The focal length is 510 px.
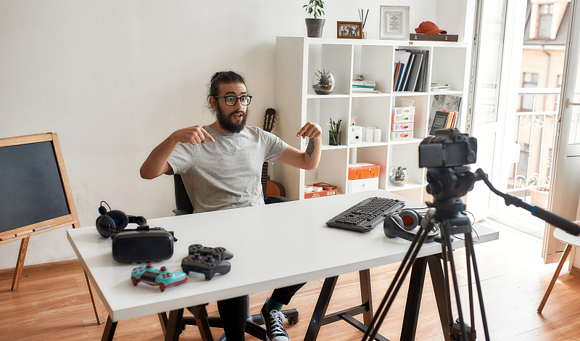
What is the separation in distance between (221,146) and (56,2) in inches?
57.6

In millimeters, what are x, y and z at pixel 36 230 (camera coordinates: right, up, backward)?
(-1292, -305, -2602)

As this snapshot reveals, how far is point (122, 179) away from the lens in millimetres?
3361

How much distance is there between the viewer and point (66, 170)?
2996 millimetres

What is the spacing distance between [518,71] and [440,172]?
3.60 metres

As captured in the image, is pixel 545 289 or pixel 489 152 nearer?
pixel 545 289

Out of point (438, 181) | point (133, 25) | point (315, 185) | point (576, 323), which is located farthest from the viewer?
point (315, 185)

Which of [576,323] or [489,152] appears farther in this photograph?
[489,152]

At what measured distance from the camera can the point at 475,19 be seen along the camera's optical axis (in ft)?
13.2

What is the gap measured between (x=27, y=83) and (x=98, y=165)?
63cm

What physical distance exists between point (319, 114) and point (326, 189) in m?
0.59

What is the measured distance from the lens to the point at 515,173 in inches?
200

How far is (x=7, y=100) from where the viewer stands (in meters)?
2.98

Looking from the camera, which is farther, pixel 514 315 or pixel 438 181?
pixel 514 315

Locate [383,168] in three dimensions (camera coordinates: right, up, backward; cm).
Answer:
(72, 1, -394)

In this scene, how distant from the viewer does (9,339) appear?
8.04 ft

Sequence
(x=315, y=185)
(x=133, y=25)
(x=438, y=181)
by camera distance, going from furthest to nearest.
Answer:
(x=315, y=185)
(x=133, y=25)
(x=438, y=181)

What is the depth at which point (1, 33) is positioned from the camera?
2.90 metres

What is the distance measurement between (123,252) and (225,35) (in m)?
2.26

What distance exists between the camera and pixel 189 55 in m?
3.38

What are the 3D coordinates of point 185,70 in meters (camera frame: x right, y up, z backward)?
(-0.69, 0.67, -3.40)

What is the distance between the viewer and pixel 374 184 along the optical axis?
12.8 ft

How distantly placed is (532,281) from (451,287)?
2.01ft
